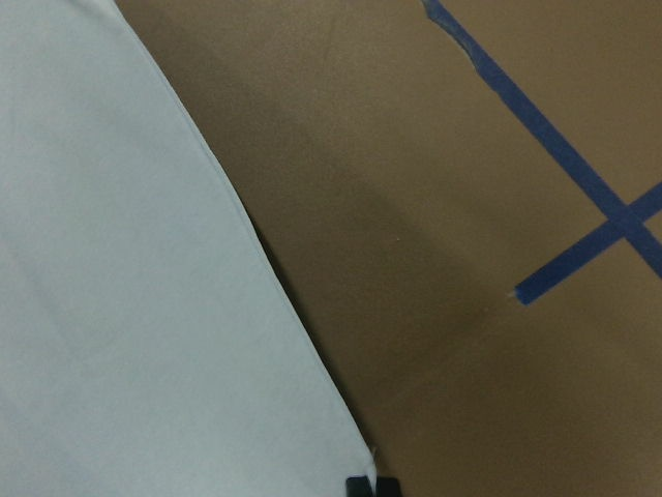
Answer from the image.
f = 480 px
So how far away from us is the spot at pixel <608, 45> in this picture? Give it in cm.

23.1 cm

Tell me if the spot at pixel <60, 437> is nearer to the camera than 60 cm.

Yes

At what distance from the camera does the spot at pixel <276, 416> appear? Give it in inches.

9.1 in

